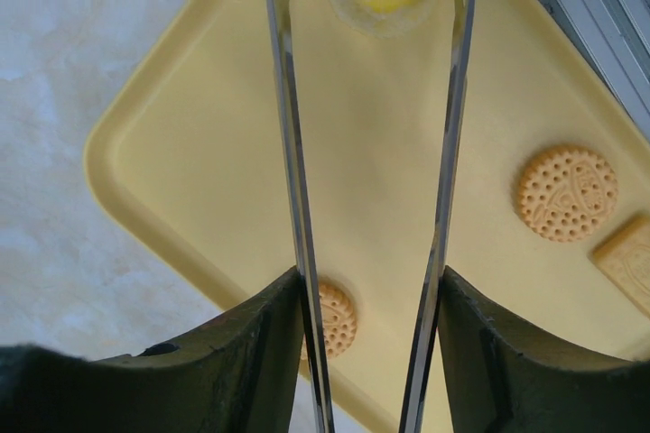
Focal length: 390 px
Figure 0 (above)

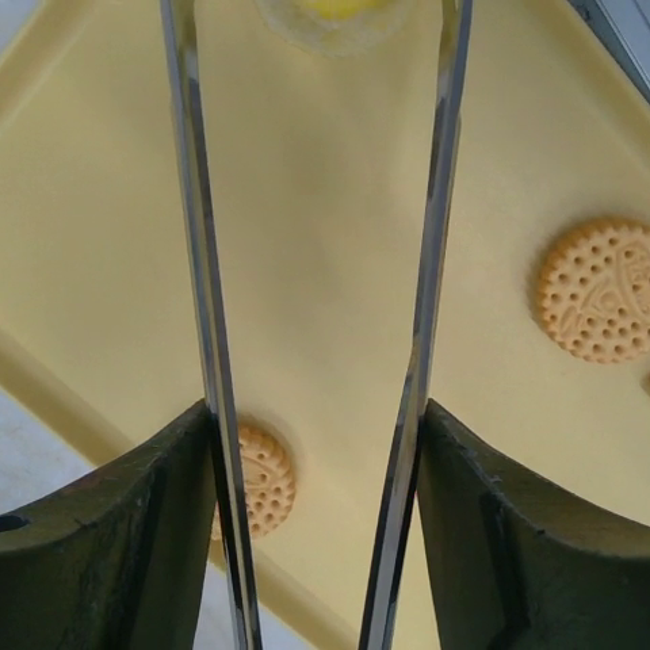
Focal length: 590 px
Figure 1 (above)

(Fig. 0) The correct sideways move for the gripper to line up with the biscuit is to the right.
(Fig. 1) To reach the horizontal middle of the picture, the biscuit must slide left.
